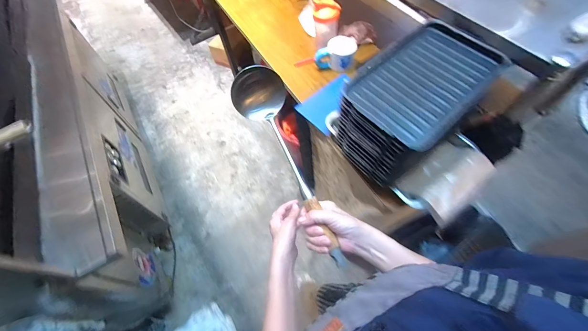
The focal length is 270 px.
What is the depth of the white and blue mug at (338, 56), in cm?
92.2
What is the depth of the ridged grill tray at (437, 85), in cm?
56.6
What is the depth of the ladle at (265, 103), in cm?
46.5
